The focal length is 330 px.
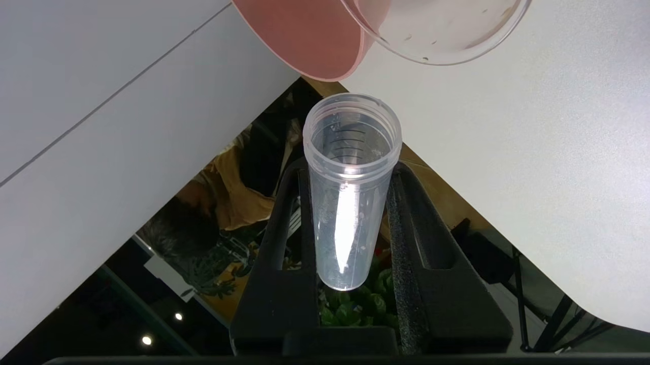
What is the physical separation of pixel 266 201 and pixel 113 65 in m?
0.899

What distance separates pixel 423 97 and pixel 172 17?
28.2 centimetres

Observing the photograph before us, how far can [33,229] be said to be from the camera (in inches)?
16.71

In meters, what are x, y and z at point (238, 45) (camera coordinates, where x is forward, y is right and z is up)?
(0.505, -0.129, 0.209)

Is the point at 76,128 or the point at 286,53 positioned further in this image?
the point at 76,128

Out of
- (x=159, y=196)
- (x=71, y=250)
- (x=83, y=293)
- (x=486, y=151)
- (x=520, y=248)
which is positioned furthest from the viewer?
(x=83, y=293)

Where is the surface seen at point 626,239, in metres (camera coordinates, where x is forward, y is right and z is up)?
(0.267, 0.251, -0.049)

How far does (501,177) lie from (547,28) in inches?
6.39

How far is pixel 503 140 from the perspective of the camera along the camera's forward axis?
11.21 inches

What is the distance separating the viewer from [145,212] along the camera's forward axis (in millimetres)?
668

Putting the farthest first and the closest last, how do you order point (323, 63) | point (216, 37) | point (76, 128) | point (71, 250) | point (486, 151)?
point (71, 250) → point (216, 37) → point (76, 128) → point (486, 151) → point (323, 63)

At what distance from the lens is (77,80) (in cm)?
31.8

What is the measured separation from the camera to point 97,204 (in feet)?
1.648

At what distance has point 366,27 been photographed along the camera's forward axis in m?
0.138

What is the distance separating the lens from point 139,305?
10.446ft

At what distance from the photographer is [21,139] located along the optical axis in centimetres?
31.5

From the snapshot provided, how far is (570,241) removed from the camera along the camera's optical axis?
0.319 meters

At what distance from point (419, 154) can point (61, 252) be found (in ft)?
1.870

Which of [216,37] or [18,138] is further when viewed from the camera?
[216,37]

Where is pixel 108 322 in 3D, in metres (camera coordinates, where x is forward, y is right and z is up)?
(3.020, -1.987, -1.330)

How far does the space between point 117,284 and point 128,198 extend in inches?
124.56

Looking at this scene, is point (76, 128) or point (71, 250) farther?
point (71, 250)

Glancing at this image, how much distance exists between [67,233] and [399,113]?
0.515m
